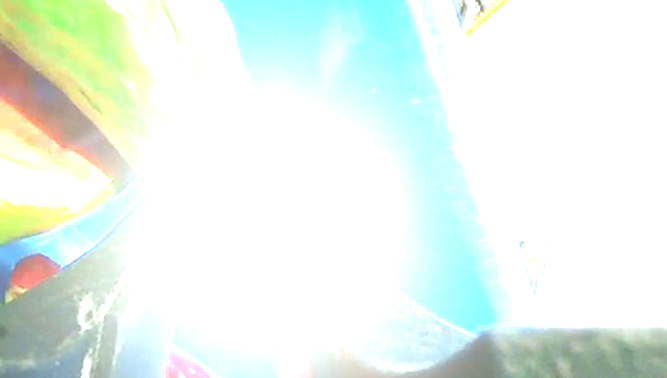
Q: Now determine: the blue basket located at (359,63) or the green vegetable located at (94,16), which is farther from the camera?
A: The blue basket
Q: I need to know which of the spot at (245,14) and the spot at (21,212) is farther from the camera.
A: The spot at (245,14)
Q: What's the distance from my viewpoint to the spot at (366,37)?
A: 11.3 centimetres
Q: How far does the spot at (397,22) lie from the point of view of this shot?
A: 11.0 centimetres
